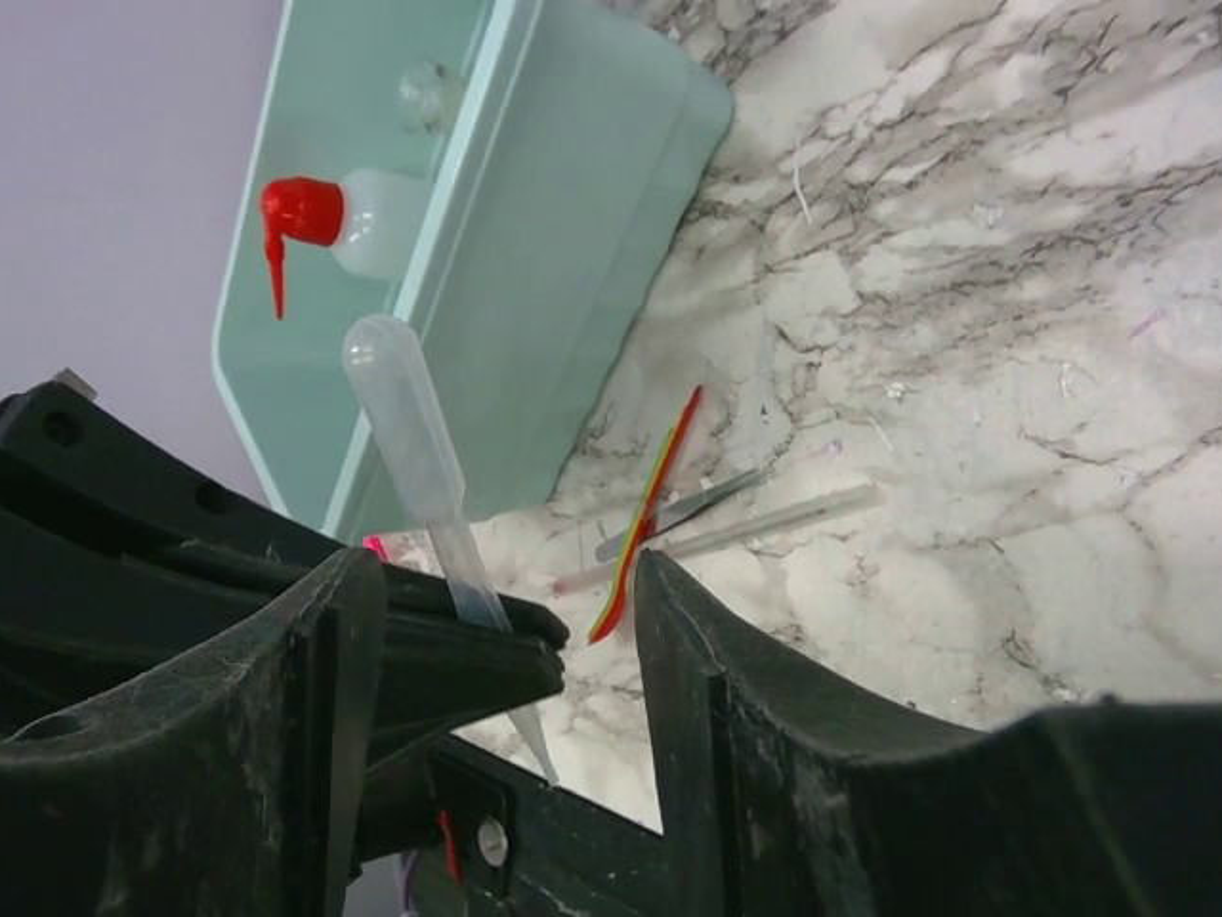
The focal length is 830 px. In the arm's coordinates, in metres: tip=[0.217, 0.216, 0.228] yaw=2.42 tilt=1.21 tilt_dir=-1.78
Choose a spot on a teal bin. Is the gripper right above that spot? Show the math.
Teal bin: at (562, 170)
Going straight down, the gripper lands at: (1031, 545)
Error right in the picture ≈ -0.123 m
Error up in the picture ≈ 0.147 m
Picture right, in the arm's axes = (cos(yaw), sin(yaw)) = (cos(2.42), sin(2.42)) = (-0.751, 0.661)
Picture up, in the arm's axes = (-sin(yaw), cos(yaw)) = (-0.661, -0.751)
Move = error right · picture right + error up · picture up = -0.123 · (-0.751, 0.661) + 0.147 · (-0.661, -0.751) = (-0.005, -0.192) m
New position = tip + move = (0.217, 0.216) + (-0.005, -0.192) = (0.212, 0.024) m
Length of the move = √((-0.005)² + (-0.192)²) = 0.192 m
Lined up (within 0.02 m)? 0.192 ≥ 0.02, so no
